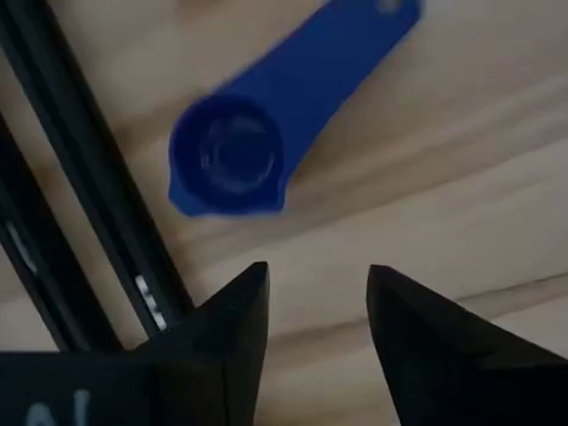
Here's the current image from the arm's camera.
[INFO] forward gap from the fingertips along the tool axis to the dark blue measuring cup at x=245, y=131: 7.4 cm
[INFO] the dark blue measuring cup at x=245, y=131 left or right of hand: left
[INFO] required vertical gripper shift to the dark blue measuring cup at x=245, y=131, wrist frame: up: 3.3 cm
